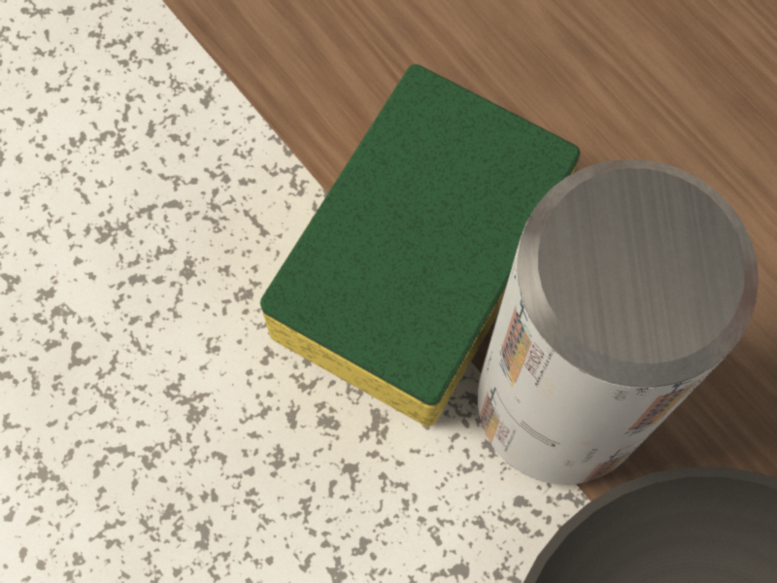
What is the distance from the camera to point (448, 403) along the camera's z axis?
0.402m

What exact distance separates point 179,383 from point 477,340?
0.097 m

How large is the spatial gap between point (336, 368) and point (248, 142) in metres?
0.090

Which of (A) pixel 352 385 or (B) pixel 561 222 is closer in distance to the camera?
(B) pixel 561 222

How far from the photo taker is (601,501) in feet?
1.200

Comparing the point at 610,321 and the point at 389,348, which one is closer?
the point at 610,321

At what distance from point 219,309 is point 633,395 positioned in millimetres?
174

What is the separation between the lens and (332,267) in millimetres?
377

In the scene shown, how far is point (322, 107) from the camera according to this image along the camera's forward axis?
433mm

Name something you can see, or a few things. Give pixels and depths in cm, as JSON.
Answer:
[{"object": "can", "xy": [612, 316], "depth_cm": 27.0}]

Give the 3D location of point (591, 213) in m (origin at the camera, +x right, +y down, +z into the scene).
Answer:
(0.045, -0.017, 0.277)

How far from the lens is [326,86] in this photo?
436 mm

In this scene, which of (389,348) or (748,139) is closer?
(389,348)

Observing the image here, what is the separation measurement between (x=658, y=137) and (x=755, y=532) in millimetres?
137

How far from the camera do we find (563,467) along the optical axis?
0.363 metres

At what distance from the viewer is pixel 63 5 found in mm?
446

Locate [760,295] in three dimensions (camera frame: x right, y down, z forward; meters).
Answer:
(0.121, 0.001, 0.413)

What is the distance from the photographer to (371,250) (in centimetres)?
37.9
